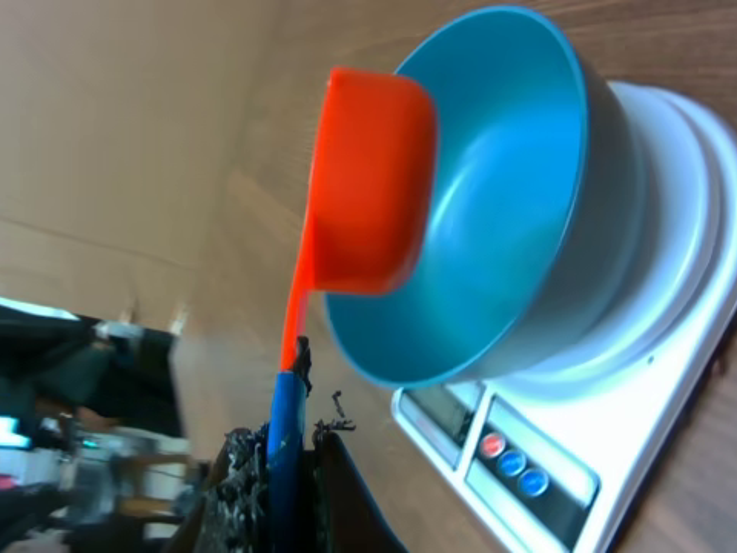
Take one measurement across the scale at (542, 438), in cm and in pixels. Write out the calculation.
Real size ≈ 20.7 cm
Edges: (473, 510), (735, 135)
Apparent size = √((735 − 473)² + (510 − 135)²) = 457 px
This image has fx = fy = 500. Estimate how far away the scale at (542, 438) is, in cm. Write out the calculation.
Distance from the camera = focal length × real size / apparent size = 500 × 20.7 / 457 = 22.6 cm
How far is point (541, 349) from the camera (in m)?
0.185
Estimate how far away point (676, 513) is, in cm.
19.5
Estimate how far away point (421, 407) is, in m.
0.314
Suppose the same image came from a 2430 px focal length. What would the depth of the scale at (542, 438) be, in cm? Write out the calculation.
Distance from the camera = focal length × real size / apparent size = 2430 × 20.7 / 457 = 110.1 cm
